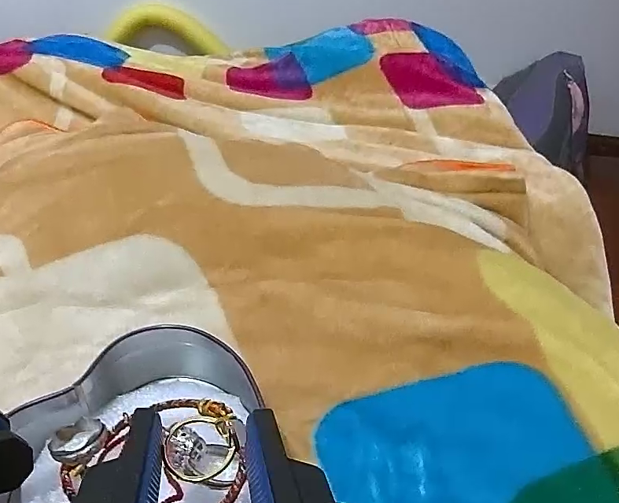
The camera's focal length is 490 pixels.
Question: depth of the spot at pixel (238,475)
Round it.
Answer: 13 cm.

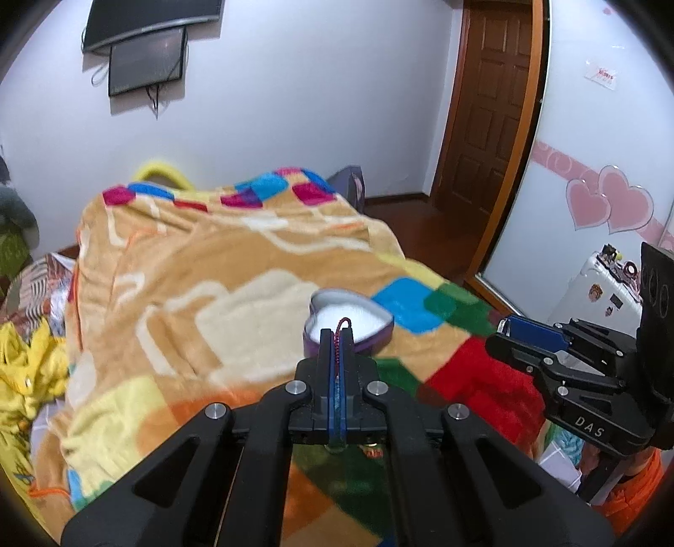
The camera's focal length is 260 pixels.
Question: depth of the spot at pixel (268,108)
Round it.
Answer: 119 cm.

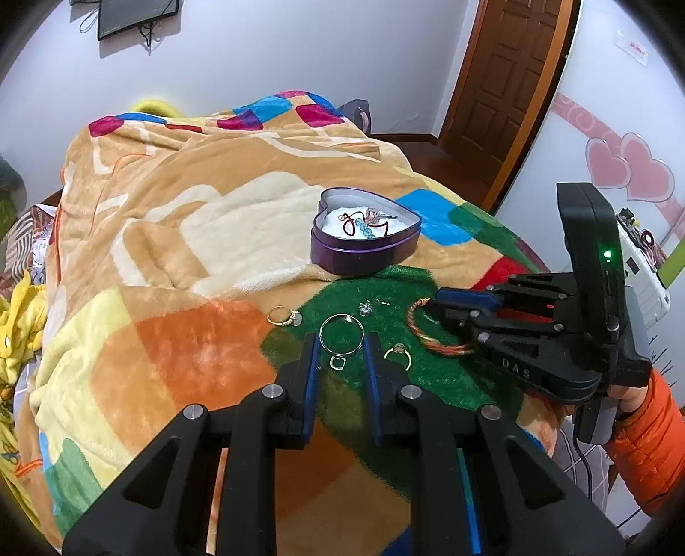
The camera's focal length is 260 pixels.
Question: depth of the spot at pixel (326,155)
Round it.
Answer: 36 cm.

